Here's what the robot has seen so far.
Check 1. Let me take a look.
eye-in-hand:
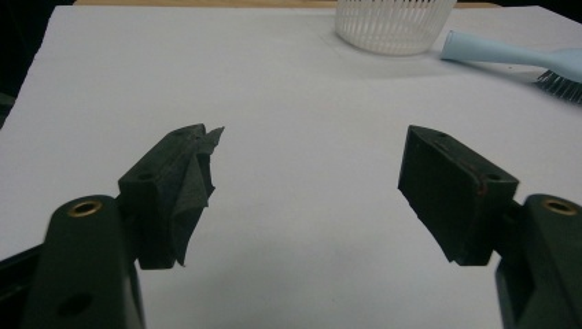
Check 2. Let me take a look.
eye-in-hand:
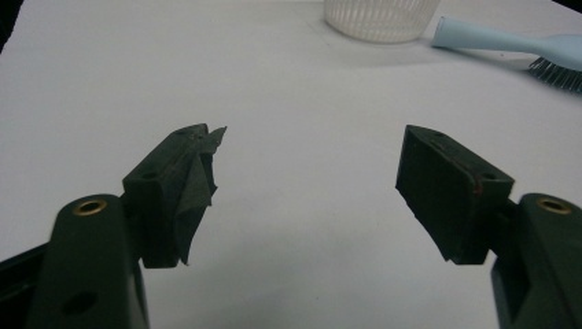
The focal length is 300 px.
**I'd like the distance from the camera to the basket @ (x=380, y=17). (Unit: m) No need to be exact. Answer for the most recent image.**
0.31

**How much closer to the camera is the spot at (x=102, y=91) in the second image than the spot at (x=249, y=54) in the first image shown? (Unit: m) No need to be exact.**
0.09

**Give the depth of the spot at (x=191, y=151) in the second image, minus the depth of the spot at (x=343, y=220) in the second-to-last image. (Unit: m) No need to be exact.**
-0.08

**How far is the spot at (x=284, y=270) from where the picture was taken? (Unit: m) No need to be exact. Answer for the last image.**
0.14

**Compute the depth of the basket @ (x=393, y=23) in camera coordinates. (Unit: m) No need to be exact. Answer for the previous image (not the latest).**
0.31

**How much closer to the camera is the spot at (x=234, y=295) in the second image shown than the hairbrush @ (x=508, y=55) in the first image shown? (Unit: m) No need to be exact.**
0.19

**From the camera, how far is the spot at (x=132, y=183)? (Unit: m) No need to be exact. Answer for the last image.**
0.07

